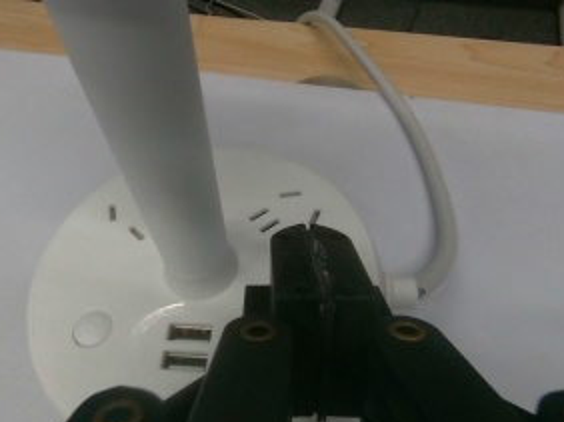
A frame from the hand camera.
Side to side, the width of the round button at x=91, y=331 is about 11 mm.
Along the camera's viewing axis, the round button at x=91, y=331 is 133 mm out.
